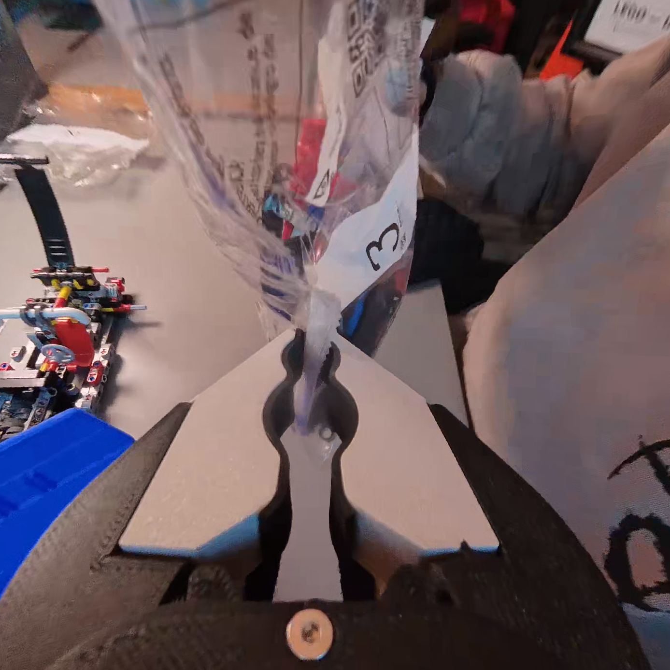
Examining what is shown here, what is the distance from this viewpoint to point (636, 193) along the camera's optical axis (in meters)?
0.275

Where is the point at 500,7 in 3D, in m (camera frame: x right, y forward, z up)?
(0.357, 0.950, 0.712)

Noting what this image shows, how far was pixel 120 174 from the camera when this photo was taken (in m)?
0.567

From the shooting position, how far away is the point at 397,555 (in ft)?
0.208

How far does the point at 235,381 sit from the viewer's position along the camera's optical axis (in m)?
0.101

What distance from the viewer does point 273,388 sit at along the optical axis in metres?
0.099

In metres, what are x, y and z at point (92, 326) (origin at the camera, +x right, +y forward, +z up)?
(-0.234, 0.361, 0.006)

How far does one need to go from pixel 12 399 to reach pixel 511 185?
0.502 meters

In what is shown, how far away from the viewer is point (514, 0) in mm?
1084

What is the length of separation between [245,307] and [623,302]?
320 mm

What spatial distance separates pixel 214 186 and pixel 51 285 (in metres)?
0.341

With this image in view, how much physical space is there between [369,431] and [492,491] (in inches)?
1.07

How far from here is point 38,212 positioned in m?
0.336

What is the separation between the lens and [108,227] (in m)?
0.490

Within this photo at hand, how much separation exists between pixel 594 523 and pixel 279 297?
0.253 m

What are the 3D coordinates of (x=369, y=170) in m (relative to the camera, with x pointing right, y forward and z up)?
(0.010, 0.125, 0.049)

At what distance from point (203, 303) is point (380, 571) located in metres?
0.388

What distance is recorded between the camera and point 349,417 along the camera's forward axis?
0.095 m
